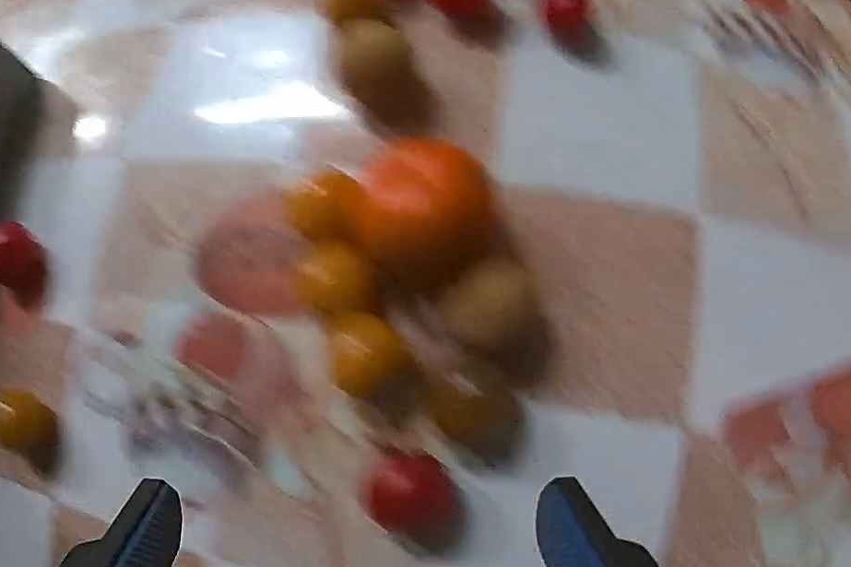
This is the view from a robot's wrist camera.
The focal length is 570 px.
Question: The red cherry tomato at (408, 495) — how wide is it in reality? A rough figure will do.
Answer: roughly 1 in

